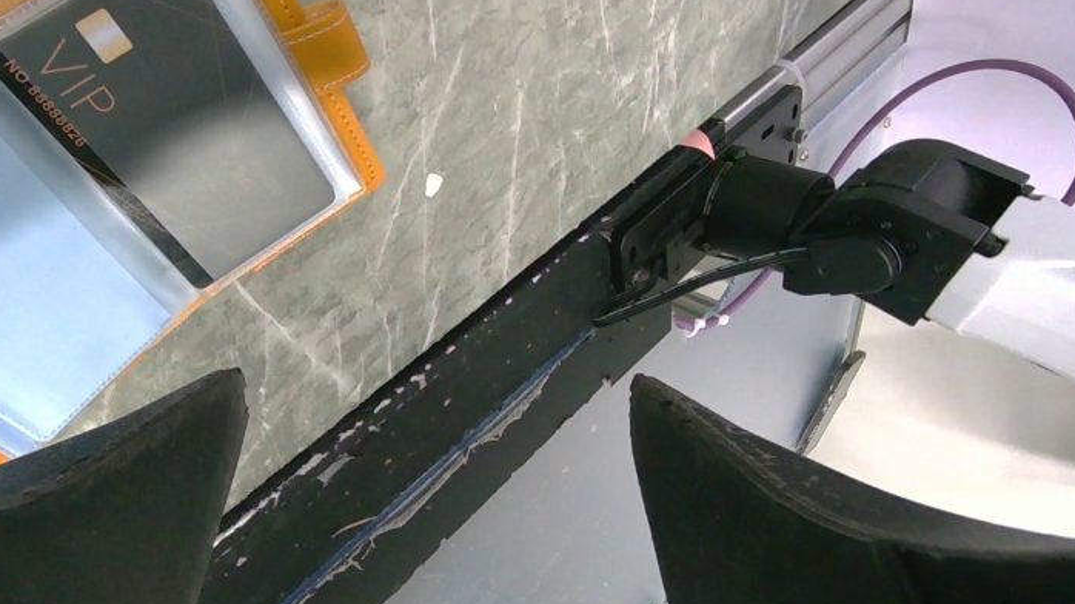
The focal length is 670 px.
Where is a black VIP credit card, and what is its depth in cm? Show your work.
Pixel: (130, 71)
Edges: (86, 170), (252, 63)
Apparent size = √((252 − 86)² + (170 − 63)²) = 197 px
True size ≈ 5.4 cm
Distance = focal length × true size / apparent size = 670 × 5.4 / 197 = 18.4 cm
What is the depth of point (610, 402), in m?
0.448
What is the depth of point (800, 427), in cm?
79.8
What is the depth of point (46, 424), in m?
0.198
